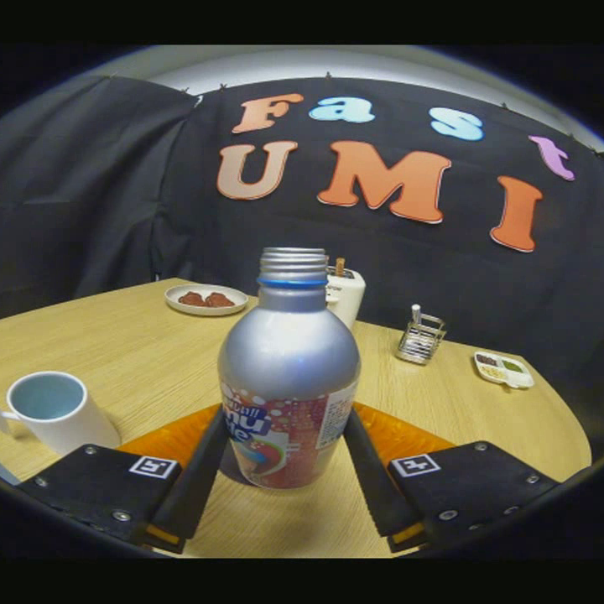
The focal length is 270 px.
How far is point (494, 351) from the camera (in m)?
0.614
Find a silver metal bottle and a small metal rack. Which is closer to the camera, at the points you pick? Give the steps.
Silver metal bottle: pixel (288, 369), depth ≈ 9.3 cm
Small metal rack: pixel (420, 340), depth ≈ 49.7 cm
Depths: 9.3 < 49.7
Answer: silver metal bottle
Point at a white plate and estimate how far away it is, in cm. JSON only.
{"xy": [205, 299], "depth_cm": 67.4}
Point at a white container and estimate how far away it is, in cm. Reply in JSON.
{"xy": [348, 294], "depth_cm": 50.2}
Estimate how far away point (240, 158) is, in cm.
75.9
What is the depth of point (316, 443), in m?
0.107
